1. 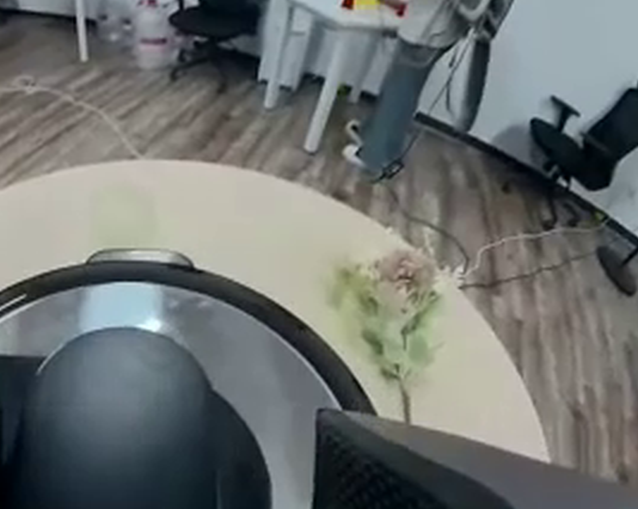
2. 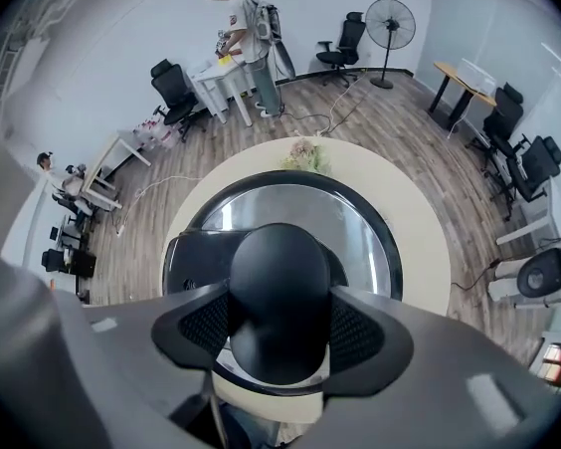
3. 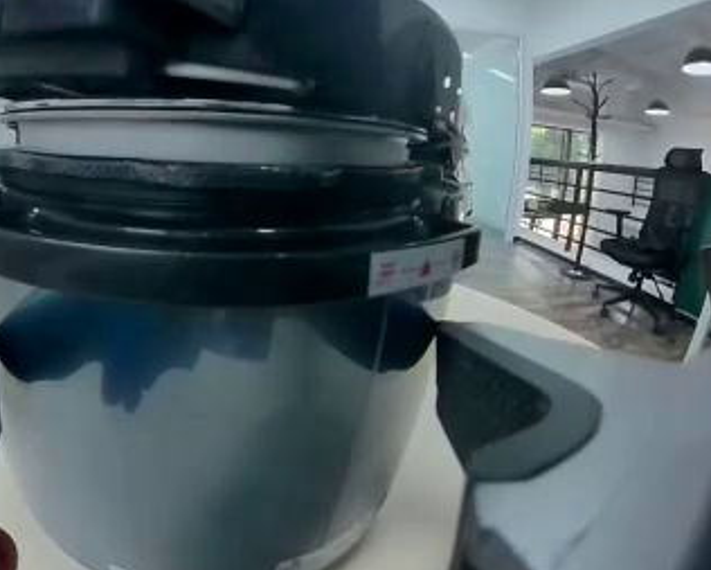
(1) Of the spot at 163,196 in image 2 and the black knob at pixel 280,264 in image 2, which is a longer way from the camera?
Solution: Of the pair the spot at 163,196 in image 2 and the black knob at pixel 280,264 in image 2, the one farther out is the spot at 163,196 in image 2.
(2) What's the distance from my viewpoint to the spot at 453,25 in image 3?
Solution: The depth of the spot at 453,25 in image 3 is 3.37 m.
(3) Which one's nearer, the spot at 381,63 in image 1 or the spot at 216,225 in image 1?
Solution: Out of the spot at 381,63 in image 1 and the spot at 216,225 in image 1, closest to the camera is the spot at 216,225 in image 1.
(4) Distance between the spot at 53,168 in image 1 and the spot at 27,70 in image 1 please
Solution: The distance of the spot at 53,168 in image 1 from the spot at 27,70 in image 1 is about 1.48 m.
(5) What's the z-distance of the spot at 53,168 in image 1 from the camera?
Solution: The photo places the spot at 53,168 in image 1 at a depth of 1.47 m.
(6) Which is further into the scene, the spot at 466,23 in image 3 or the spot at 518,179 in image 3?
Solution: Comparing the spot at 518,179 in image 3 and the spot at 466,23 in image 3, the more distant object is the spot at 518,179 in image 3.
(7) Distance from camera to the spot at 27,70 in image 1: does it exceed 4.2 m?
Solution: No.
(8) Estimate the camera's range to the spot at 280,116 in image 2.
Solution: The distance from the camera to the spot at 280,116 in image 2 is 1.77 m.
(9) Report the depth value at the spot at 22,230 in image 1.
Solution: The distance between the camera and the spot at 22,230 in image 1 comes out to 0.40 m.
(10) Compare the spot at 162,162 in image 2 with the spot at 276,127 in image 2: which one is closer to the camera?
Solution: From the camera's viewpoint, the closer of the spot at 162,162 in image 2 and the spot at 276,127 in image 2 is the spot at 276,127 in image 2.
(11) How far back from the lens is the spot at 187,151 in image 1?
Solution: Looking through the camera, the spot at 187,151 in image 1 is about 1.89 m away.
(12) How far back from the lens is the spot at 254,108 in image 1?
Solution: The depth of the spot at 254,108 in image 1 is 2.42 m.
